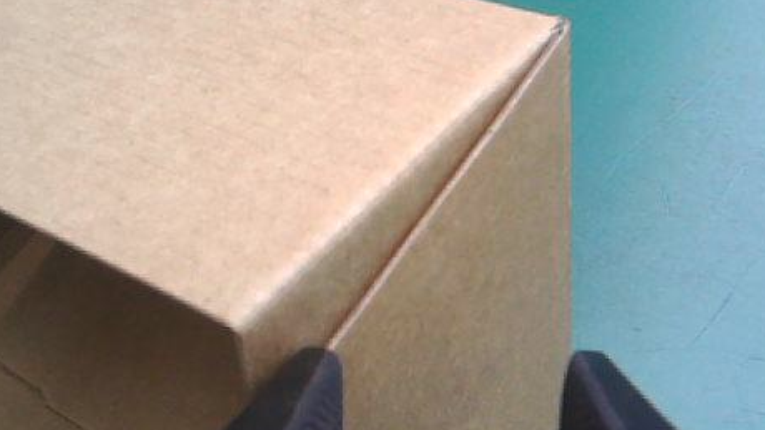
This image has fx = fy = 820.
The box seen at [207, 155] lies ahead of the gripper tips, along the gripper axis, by 3 cm.
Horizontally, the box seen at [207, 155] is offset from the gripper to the left.
